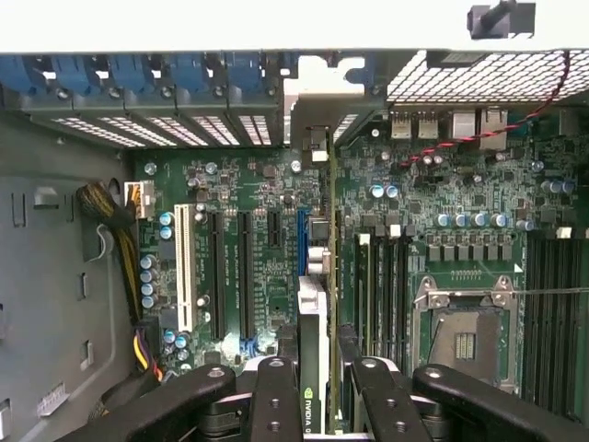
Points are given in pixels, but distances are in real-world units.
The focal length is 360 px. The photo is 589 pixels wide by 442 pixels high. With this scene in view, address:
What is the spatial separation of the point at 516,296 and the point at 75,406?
287mm

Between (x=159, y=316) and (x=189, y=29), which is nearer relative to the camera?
(x=189, y=29)

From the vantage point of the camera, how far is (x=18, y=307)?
150 millimetres

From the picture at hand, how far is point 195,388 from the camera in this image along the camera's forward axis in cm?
9.1

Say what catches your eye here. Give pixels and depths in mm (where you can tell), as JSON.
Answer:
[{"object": "gpu", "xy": [311, 405]}, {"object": "green motherboard", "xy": [257, 183], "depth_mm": 251}]

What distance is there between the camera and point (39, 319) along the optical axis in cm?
16.2

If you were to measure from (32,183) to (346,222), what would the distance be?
0.18m

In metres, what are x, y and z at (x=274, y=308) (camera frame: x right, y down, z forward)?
(-0.013, 0.059, 0.256)

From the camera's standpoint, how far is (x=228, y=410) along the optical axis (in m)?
0.09

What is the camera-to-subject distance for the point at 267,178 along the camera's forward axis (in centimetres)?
25.1

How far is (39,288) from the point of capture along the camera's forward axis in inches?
6.38

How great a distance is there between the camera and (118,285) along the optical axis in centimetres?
23.5

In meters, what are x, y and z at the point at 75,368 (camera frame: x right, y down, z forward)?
(-0.115, 0.076, 0.189)

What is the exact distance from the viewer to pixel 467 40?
4.01 inches

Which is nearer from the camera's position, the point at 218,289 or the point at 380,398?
the point at 380,398

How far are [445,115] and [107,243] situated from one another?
0.739ft

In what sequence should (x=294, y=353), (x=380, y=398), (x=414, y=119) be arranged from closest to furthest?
(x=380, y=398), (x=294, y=353), (x=414, y=119)

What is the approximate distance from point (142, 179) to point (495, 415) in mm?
238
